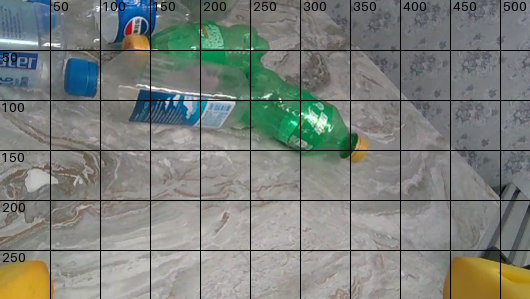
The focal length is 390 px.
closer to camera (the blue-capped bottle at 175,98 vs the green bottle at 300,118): blue-capped bottle
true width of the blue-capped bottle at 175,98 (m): 0.062
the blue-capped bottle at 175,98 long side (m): 0.161
